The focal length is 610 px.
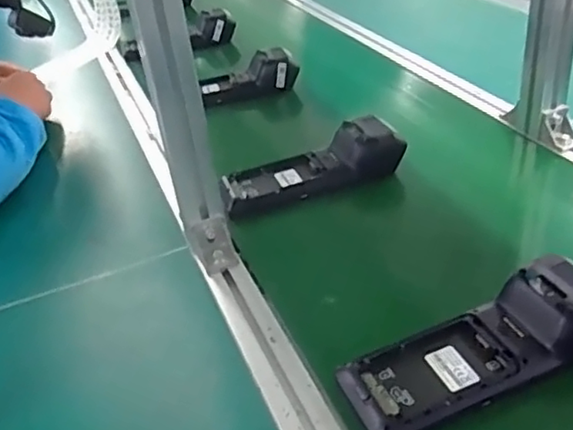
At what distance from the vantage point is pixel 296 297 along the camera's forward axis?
0.79 meters

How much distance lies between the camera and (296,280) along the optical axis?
0.79m

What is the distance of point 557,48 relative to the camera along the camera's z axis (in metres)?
0.69

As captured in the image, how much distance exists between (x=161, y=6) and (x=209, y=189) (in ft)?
0.61

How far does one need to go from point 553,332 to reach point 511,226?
1.288 feet

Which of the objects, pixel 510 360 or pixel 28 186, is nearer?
pixel 510 360

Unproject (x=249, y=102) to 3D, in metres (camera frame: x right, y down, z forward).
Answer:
(-0.058, -0.181, 0.984)

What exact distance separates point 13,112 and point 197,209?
37.4cm

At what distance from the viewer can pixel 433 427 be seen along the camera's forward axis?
1.462 feet

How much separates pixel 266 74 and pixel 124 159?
25.7 cm

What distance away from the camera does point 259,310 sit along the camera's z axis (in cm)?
56.6

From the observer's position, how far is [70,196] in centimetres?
78.7

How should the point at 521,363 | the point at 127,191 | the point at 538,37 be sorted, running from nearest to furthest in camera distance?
the point at 521,363, the point at 538,37, the point at 127,191

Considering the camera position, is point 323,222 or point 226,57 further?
point 226,57

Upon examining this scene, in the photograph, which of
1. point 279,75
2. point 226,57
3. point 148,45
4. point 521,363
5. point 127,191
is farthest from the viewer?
point 226,57

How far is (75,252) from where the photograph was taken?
70.6cm

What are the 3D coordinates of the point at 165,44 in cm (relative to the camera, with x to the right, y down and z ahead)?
(-10.4, -14.6, 52.7)

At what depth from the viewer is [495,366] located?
0.47m

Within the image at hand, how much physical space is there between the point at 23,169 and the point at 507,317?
615 millimetres

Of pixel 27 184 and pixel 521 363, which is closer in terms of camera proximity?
pixel 521 363

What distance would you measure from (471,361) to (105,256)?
1.370ft

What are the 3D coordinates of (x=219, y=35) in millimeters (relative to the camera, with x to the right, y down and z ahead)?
(-127, -340, 1162)

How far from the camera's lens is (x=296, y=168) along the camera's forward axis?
0.75 m
